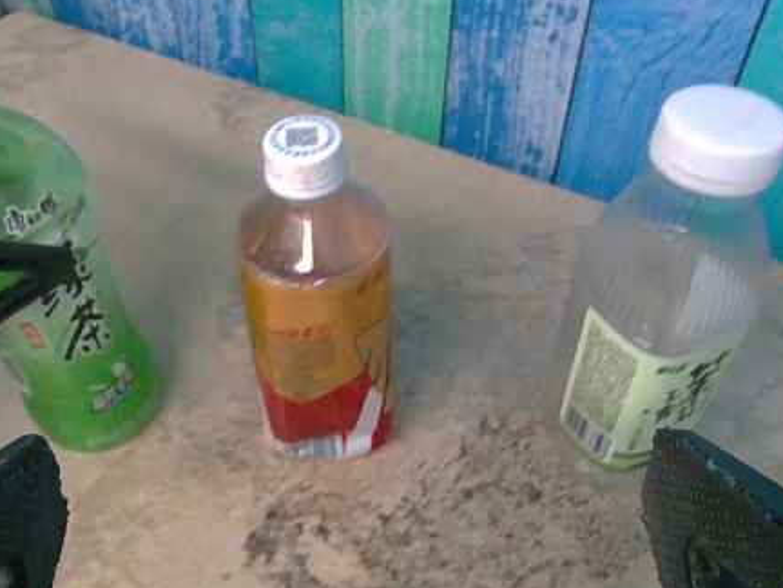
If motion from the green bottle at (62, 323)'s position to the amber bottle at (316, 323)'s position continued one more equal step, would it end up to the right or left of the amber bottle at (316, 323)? Right.
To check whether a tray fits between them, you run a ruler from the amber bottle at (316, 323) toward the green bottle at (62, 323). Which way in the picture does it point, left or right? Left.
